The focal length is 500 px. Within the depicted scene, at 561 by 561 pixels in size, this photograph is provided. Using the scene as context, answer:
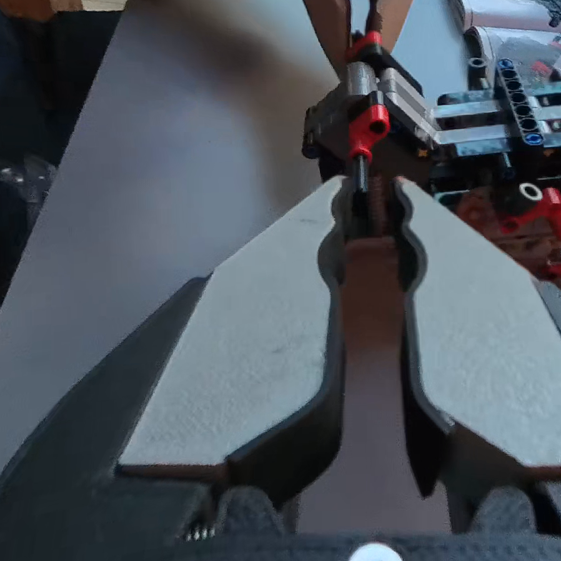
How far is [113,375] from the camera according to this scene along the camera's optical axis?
83 mm

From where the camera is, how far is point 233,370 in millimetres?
81

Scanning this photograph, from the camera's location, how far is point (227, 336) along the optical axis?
0.087m

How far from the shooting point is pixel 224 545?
57 mm

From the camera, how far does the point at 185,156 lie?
255 mm

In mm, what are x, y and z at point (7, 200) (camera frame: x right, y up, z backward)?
(-133, 43, -281)

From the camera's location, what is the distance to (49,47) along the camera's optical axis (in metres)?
0.430

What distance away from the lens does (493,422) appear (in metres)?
0.067

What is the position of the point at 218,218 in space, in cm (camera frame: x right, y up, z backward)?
(-2.6, 3.0, -23.3)

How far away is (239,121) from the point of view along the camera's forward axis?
0.273 meters

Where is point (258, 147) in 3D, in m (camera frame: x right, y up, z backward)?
(-0.010, 0.071, -0.262)
